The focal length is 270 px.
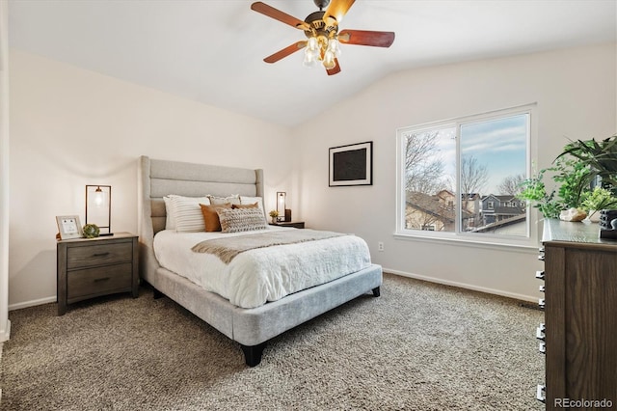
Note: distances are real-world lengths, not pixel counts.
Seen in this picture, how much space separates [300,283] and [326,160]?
297 cm

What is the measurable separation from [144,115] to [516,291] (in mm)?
4895

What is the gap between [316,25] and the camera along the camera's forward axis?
2.11 metres

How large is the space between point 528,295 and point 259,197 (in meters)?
3.64

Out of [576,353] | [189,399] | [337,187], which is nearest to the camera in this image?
[576,353]

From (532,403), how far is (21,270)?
427 cm

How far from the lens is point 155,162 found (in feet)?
11.1

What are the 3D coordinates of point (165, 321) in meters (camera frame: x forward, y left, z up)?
(2.40, 1.28, -1.04)

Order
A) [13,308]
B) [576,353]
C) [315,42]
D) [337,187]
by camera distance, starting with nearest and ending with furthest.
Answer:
1. [576,353]
2. [315,42]
3. [13,308]
4. [337,187]

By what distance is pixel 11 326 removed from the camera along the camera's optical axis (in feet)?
7.39

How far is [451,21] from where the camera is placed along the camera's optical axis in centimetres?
254

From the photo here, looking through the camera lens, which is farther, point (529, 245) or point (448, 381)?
point (529, 245)

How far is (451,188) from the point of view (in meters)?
3.58

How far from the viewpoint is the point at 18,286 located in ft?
8.72

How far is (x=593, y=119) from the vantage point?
2.56 metres

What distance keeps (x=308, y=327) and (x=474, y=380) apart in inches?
47.7

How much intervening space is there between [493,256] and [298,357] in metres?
2.61

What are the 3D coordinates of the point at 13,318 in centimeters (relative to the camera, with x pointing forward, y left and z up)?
(241, 264, -102)

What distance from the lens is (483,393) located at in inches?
60.5

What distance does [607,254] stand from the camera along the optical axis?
0.86m

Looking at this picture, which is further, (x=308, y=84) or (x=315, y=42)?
(x=308, y=84)

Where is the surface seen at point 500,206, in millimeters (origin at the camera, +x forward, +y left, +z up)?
(3193, -2289, -17)

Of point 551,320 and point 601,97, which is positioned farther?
point 601,97
